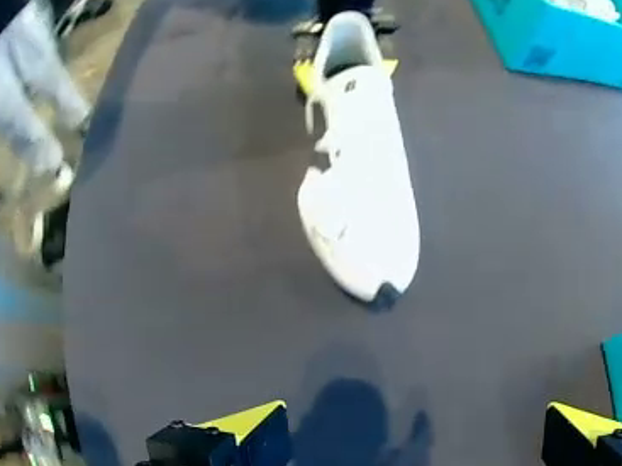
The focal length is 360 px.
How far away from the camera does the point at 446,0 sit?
0.509 meters

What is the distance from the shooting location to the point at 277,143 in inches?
16.38

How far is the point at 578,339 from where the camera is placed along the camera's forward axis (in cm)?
29.9

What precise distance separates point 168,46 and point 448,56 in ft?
1.477

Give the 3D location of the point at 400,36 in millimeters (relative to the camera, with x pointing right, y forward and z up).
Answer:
(112, 473, 302)

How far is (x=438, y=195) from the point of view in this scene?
374mm

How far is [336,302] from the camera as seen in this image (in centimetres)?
34.4

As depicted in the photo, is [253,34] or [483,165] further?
[253,34]

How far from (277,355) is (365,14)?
402mm

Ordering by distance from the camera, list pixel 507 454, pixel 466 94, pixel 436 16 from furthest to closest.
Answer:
pixel 436 16 → pixel 466 94 → pixel 507 454

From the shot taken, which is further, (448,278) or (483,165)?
(483,165)

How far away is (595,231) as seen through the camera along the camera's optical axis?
340mm

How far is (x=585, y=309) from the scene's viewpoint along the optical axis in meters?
0.309

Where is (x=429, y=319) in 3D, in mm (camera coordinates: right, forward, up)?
(115, 329, -85)

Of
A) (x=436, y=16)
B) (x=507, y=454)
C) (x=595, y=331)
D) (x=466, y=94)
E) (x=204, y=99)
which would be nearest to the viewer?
(x=507, y=454)

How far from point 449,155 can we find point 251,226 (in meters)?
0.239

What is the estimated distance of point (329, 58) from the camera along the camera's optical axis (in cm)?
37.8

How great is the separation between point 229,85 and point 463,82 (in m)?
0.320

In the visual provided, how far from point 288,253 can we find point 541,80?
45.0cm

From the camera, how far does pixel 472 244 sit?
0.351 metres

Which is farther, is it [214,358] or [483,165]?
[483,165]

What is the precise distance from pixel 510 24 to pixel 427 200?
1.042ft

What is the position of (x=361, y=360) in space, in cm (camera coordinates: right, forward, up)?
(4.5, 32.3, -12.0)
